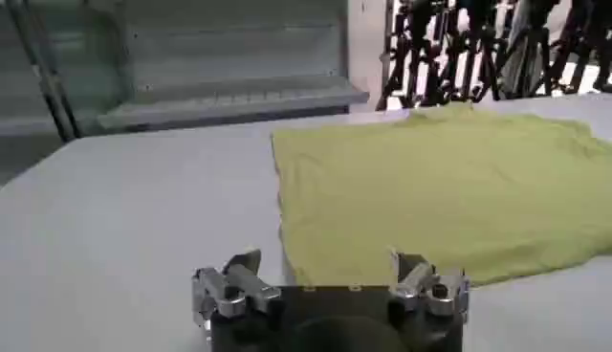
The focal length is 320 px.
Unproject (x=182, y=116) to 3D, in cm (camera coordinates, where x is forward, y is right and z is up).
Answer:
(103.9, -41.2, 21.0)

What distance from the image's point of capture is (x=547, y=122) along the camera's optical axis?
22.31 inches

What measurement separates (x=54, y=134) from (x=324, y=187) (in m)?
0.922

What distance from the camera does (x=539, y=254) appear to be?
26.8cm

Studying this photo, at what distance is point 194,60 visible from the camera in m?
1.297

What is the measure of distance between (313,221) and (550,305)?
0.201 meters

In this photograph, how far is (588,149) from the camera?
1.498ft

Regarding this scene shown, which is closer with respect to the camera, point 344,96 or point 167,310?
point 167,310

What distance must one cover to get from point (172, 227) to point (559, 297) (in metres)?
0.342

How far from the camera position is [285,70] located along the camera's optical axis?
4.512 feet

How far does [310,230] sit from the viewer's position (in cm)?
31.2

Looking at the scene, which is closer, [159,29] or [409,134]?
[409,134]

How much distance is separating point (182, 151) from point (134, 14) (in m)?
1.001

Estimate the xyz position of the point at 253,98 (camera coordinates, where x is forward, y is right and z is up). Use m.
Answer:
(1.108, -0.186, 0.287)

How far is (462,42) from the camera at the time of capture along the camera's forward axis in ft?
3.949

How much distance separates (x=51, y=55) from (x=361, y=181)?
0.926 metres

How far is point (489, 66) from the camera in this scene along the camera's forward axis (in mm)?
1353

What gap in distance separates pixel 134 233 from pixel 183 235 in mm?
53

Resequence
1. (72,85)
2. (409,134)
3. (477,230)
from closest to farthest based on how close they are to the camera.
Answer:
(477,230) < (409,134) < (72,85)

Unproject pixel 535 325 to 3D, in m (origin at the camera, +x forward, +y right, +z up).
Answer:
(0.209, 0.153, -0.097)

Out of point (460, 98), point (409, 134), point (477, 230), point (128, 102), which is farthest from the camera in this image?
point (460, 98)

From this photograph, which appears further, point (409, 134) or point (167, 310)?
point (409, 134)

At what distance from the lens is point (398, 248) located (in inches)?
11.09
